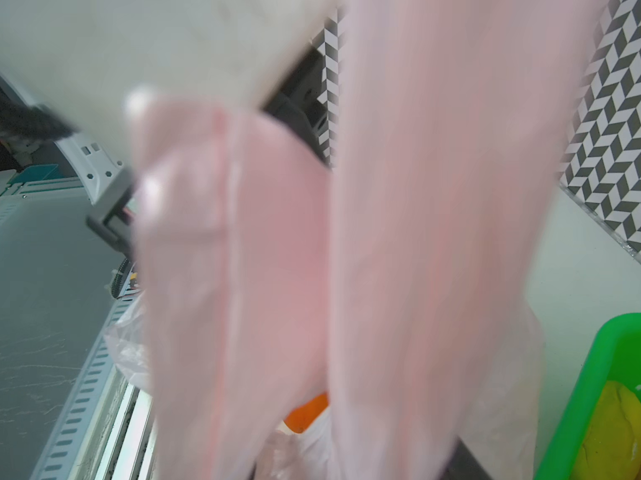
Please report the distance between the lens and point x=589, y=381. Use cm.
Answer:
24.7 cm.
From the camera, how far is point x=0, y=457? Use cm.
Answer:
30.7 cm.
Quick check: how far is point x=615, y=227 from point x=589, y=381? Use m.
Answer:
0.389 m.
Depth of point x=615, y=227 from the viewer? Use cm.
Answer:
49.0 cm.
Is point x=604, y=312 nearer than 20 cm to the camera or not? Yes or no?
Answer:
No.
